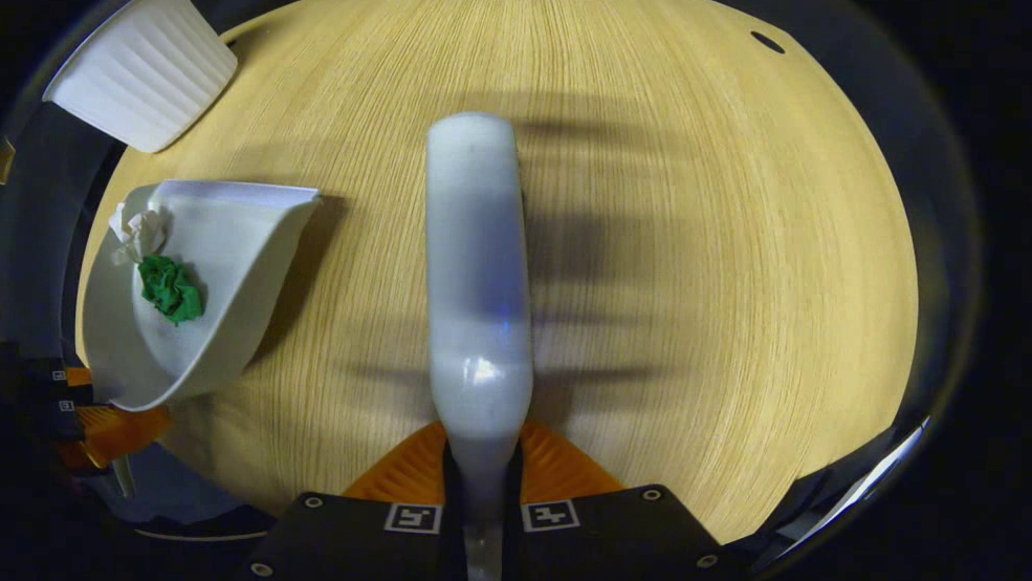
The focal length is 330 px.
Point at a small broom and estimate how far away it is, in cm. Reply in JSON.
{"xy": [477, 282], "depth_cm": 10.7}
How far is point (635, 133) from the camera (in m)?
0.180
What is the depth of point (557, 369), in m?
0.161
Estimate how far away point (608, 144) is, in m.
0.181
